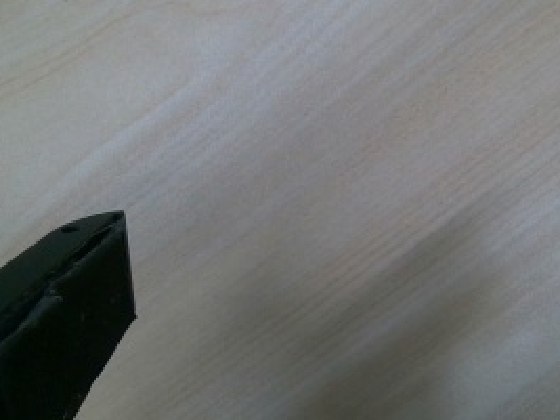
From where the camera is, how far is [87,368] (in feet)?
0.257

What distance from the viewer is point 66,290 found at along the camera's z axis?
0.234ft

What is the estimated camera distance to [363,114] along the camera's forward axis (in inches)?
4.98

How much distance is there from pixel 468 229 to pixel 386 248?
0.90 inches

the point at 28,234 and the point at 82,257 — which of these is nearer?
the point at 82,257

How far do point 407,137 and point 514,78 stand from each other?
34 mm

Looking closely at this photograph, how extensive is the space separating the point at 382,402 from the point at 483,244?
0.051 meters

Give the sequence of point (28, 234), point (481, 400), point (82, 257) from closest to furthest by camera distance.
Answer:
point (82, 257), point (481, 400), point (28, 234)

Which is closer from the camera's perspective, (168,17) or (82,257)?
(82,257)

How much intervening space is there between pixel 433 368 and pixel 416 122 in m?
0.067

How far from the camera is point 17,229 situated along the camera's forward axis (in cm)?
13.9

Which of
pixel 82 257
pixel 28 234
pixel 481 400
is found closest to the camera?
pixel 82 257

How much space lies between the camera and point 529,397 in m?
0.116

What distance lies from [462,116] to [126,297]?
9.6cm

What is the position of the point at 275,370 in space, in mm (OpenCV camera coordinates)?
(-1, 44, 127)

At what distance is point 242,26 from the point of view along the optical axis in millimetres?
133

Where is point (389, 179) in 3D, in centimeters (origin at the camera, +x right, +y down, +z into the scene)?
(3.0, -0.8, 12.5)

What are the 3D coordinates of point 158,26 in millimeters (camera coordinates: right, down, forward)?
(-36, -54, 136)

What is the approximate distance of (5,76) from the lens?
0.467 feet

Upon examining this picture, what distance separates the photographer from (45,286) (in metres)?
0.069

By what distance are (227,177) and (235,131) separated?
0.044ft

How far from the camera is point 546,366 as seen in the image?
0.116 m

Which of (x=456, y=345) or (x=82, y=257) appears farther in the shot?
(x=456, y=345)
